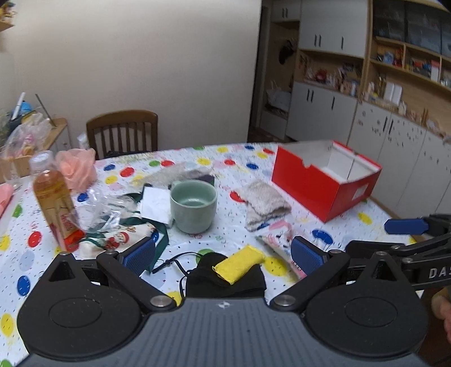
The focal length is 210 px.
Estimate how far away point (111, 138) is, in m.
1.174
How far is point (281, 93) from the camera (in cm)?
292.4
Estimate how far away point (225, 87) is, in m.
1.367
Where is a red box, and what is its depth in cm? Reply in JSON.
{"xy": [329, 179], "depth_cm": 42.0}
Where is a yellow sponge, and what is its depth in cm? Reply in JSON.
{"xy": [230, 269], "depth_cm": 31.7}
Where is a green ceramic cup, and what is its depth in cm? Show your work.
Position in the image: (193, 198)
Edges: (193, 179), (193, 233)
Apparent span = 233 - 179 = 54 px
True span ≈ 10.8 cm
Depth = focal length × true span / apparent span = 210 × 10.8 / 54 = 42.0 cm
